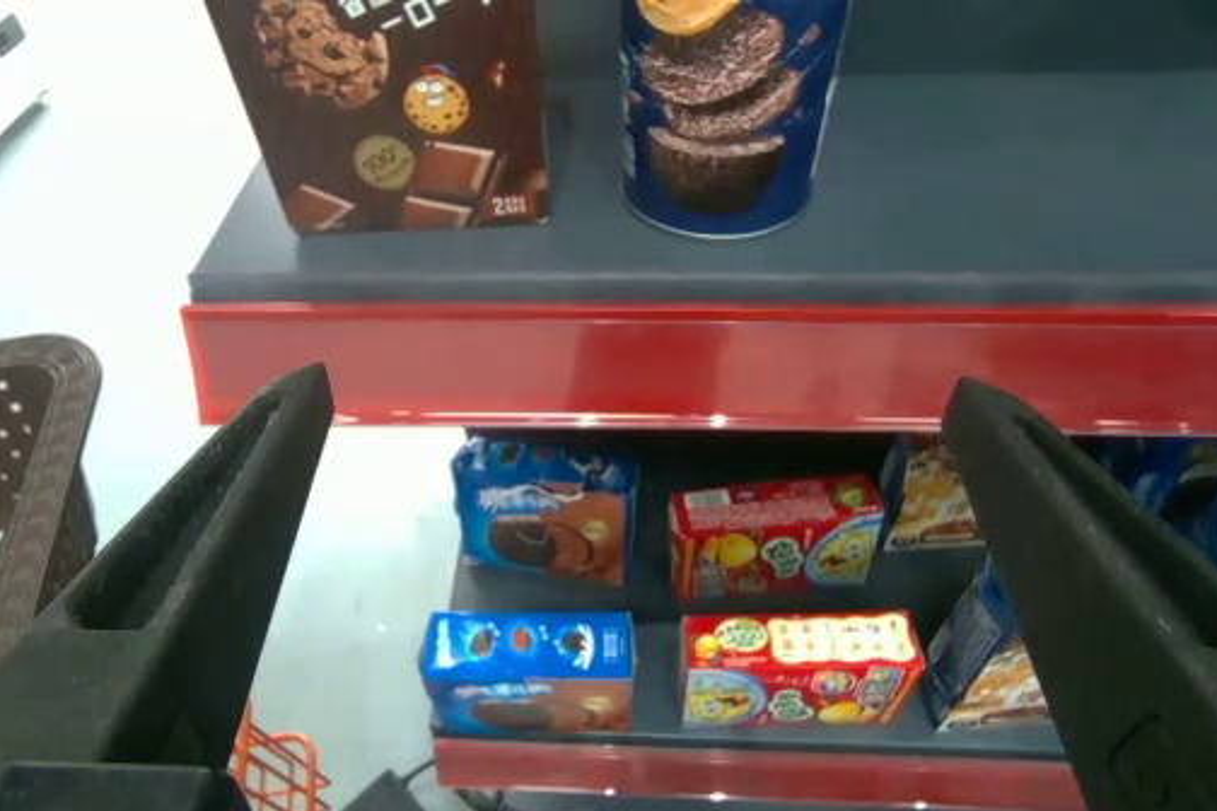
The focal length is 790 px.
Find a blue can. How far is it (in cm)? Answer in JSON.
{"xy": [728, 59], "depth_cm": 20.3}
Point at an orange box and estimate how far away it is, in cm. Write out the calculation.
Pixel: (812, 667)
Endpoints: (684, 672), (923, 666)
Span in pixels = sqrt((923 - 684)^2 + (672 - 666)^2) = 239 px
Real span ≈ 14.1 cm
Distance = focal length * real span / span in pixels = 790 * 14.1 / 239 = 46.6 cm
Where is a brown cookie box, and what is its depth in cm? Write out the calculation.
Pixel: (389, 85)
Endpoints: (249, 115), (542, 115)
Span in pixels = 542 - 249 = 293 px
Real span ≈ 8.5 cm
Distance = focal length * real span / span in pixels = 790 * 8.5 / 293 = 22.9 cm
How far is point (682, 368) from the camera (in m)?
0.24
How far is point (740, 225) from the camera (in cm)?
24.2
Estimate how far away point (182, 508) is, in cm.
9.4
